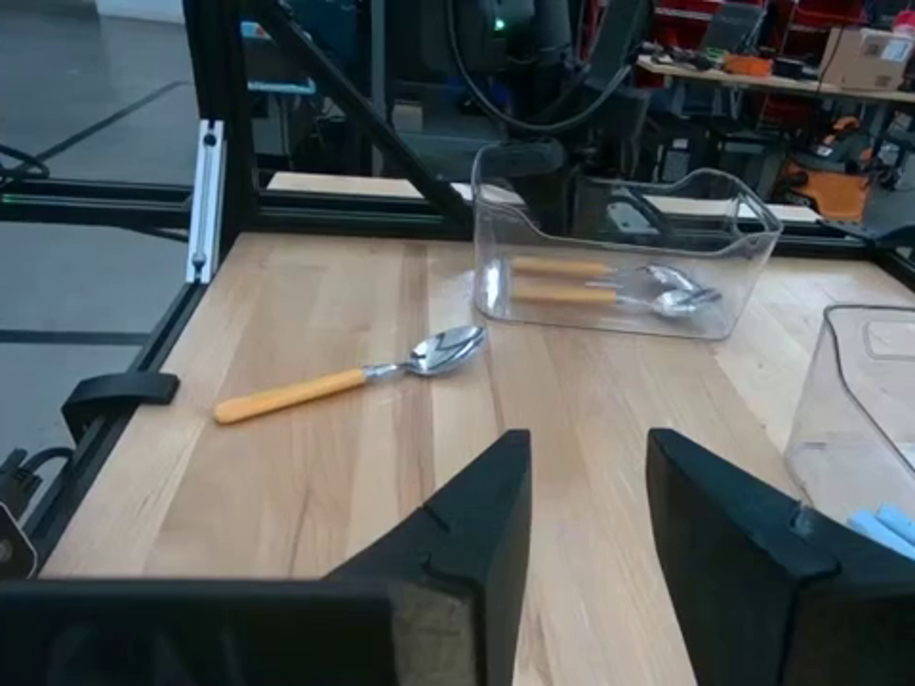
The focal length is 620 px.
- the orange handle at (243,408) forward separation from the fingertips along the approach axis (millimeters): 245
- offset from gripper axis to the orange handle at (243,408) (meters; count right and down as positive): [-0.19, 0.12]
